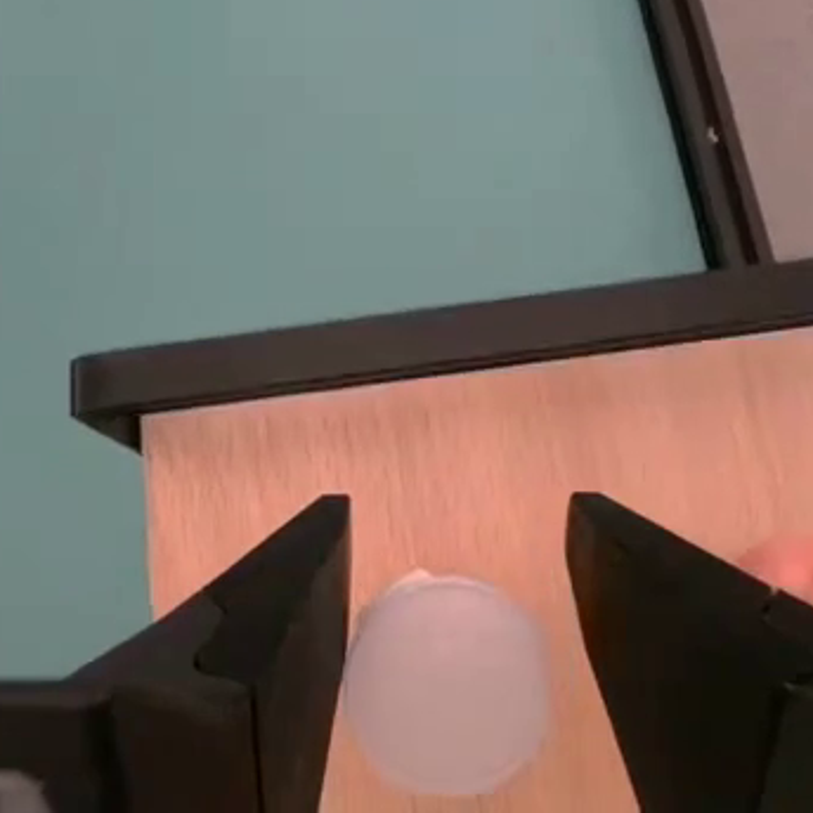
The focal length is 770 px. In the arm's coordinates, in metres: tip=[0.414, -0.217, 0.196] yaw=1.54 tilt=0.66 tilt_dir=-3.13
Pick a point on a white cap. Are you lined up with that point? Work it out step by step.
White cap: pixel (445, 672)
Spot straight below the gripper: (442, 553)
Offset right in the image ≈ -0.003 m
Offset up in the image ≈ -0.019 m
Image right, in the arm's axes = (cos(yaw), sin(yaw)) = (cos(1.54), sin(1.54)) = (0.031, 1.000)
Image up, in the arm's axes = (-sin(yaw), cos(yaw)) = (-1.000, 0.031)
Move = offset right · image right + offset up · image up = -0.003 · (0.031, 1.000) + (-0.019) · (-1.000, 0.031) = (0.019, -0.004) m
Goal = tip + move = (0.414, -0.217) + (0.019, -0.004) = (0.433, -0.221) m
Length of the move = √(0.019² + (-0.004)²) = 0.019 m
Lined up (within 0.02 m)? 0.019 < 0.02, so yes
